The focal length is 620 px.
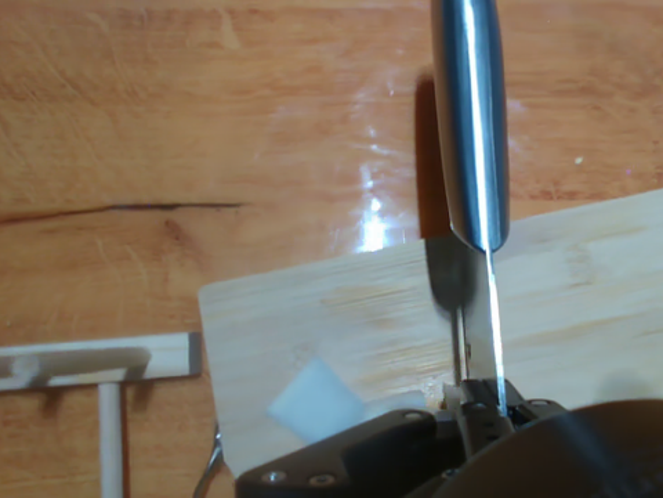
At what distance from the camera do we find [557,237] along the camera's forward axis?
28.2 cm

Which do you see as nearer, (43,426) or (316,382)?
(316,382)

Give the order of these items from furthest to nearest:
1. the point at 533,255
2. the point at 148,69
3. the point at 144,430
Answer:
the point at 148,69 → the point at 144,430 → the point at 533,255

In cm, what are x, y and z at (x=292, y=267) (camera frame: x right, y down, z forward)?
(-1.8, 0.9, 29.1)

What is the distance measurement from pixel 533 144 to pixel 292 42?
0.134 meters

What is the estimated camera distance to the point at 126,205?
0.321 m

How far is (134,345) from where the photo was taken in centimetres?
28.9

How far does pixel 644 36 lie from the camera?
310 millimetres

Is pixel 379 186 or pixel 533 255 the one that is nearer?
pixel 533 255

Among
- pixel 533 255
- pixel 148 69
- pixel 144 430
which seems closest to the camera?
pixel 533 255

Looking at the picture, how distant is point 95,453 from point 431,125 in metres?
0.226

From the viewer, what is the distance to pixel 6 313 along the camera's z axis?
31.7 centimetres

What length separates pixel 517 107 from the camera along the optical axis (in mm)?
311

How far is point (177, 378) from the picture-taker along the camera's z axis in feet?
1.006

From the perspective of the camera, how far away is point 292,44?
0.326m

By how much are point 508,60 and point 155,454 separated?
0.852ft

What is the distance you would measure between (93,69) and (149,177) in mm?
65

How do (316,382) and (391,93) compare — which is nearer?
(316,382)

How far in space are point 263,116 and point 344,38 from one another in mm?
59

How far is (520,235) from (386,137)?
8.4 centimetres

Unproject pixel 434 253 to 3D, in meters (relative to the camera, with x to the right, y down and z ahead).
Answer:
(0.048, 0.002, 0.287)

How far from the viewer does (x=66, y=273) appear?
318 millimetres

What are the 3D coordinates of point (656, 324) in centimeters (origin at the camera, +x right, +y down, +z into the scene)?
(14.7, 3.4, 27.4)
